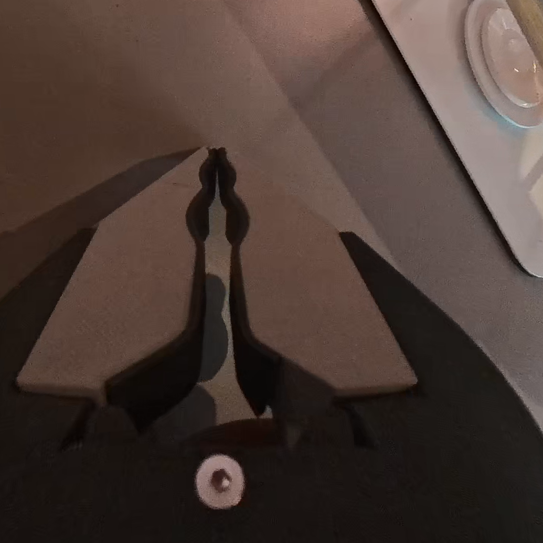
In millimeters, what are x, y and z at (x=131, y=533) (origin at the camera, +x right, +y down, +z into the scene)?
(-16, 27, 50)

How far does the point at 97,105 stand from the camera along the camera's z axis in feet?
0.408

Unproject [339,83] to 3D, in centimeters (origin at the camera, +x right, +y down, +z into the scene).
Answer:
(3.1, -8.8, 18.7)

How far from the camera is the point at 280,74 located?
0.549 ft

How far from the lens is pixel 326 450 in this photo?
60 mm

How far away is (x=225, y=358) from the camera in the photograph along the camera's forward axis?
5.92 inches

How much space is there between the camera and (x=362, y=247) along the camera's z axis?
0.096 m

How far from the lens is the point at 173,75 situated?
5.50 inches

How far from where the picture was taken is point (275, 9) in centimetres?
16.7

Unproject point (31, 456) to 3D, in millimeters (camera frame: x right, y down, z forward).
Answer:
(-32, 23, 57)

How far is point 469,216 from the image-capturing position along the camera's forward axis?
23.5cm

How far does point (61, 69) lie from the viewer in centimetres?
11.7
